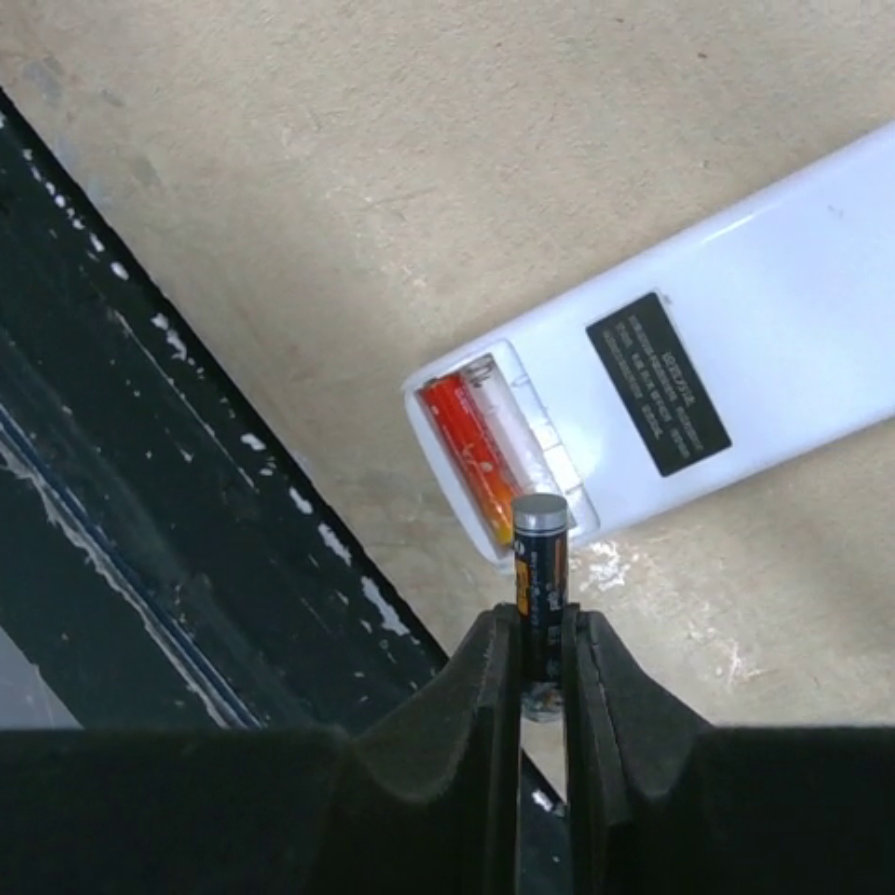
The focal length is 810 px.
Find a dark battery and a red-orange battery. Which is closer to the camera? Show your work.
Dark battery: pixel (537, 508), depth ≈ 14.0 cm
Red-orange battery: pixel (461, 427), depth ≈ 19.1 cm
Compare the depths: 14.0 < 19.1
Closer: dark battery
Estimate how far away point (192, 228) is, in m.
0.210
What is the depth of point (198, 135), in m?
0.203
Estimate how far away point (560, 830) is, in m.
0.225
